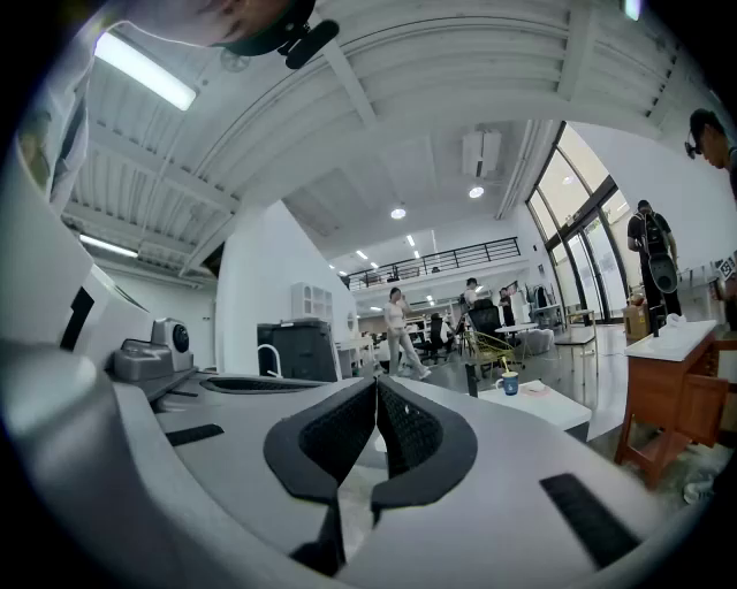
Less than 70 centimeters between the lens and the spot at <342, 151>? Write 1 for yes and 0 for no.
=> 0
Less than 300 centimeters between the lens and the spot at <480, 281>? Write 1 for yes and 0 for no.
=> 0
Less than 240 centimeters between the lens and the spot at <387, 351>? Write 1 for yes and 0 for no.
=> 0
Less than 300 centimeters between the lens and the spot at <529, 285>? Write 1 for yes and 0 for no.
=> 0
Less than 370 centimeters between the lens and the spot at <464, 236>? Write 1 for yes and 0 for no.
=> 0
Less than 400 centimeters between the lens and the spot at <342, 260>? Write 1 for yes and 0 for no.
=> 0
